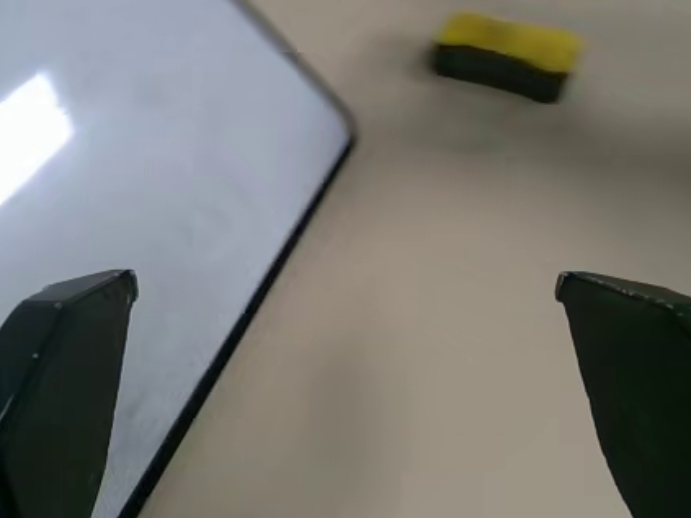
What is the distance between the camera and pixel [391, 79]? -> Approximately 0.326 m.
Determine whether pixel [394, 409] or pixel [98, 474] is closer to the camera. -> Pixel [98, 474].
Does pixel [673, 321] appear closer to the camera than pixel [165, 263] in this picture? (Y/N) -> Y.
